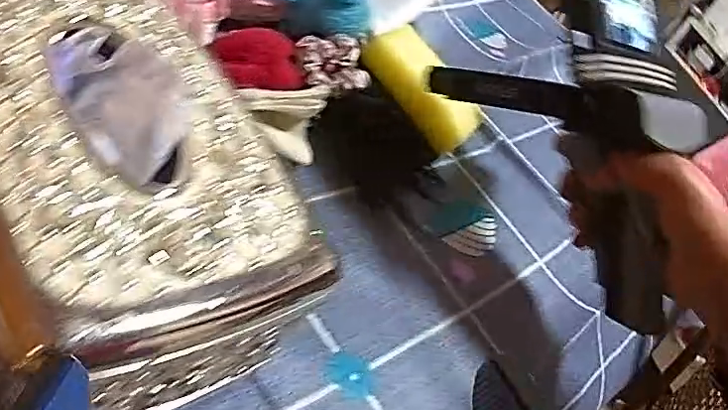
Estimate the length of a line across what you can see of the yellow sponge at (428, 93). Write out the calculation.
Actual span ≈ 10.2 cm
Edge pixels: (379, 35), (466, 138)
Apparent span = √((466 − 379)² + (138 − 35)²) = 135 px
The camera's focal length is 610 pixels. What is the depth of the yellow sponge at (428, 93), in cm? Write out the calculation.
Distance from the camera = focal length × actual span / apparent span = 610 × 10.2 / 135 = 46.1 cm
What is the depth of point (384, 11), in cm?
46.9
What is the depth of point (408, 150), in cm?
44.6
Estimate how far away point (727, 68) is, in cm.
223.2
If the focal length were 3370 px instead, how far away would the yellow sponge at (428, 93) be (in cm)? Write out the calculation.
Distance from the camera = focal length × actual span / apparent span = 3370 × 10.2 / 135 = 254.6 cm
